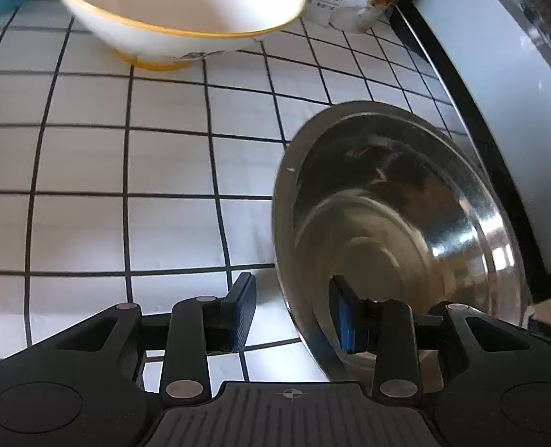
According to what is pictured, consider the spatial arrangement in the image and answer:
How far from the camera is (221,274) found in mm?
171

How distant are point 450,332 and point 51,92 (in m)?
0.216

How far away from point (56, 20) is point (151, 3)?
70 millimetres

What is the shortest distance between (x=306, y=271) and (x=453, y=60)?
28.0 centimetres

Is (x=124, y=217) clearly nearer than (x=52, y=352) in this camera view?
No

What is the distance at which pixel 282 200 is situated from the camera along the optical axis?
13.8 cm

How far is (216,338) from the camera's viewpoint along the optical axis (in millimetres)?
98

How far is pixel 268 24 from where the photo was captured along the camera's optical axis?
0.593ft

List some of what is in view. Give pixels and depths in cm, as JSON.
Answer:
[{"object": "steel bowl", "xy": [387, 215], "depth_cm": 21.1}]

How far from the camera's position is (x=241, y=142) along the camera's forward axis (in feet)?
0.684

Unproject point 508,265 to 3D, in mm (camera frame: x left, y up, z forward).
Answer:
(-133, -27, 176)

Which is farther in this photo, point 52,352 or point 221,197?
point 221,197

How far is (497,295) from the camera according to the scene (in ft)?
0.572

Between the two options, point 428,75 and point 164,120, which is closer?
point 164,120

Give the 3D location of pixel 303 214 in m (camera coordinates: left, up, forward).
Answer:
(-0.014, 0.005, 0.187)

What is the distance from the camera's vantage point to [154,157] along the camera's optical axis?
181 millimetres

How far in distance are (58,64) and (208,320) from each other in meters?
0.182

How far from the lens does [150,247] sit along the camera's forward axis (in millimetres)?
162
